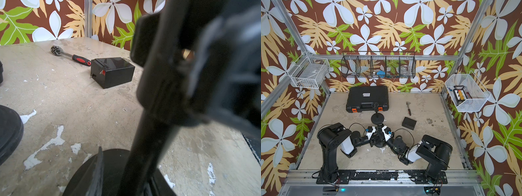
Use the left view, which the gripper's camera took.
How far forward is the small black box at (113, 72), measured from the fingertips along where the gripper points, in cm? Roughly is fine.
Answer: 20 cm
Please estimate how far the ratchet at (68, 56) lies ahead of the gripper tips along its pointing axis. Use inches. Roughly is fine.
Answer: 13 in
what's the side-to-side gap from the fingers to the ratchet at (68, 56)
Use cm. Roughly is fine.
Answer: 18 cm left
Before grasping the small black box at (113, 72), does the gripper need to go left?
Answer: yep
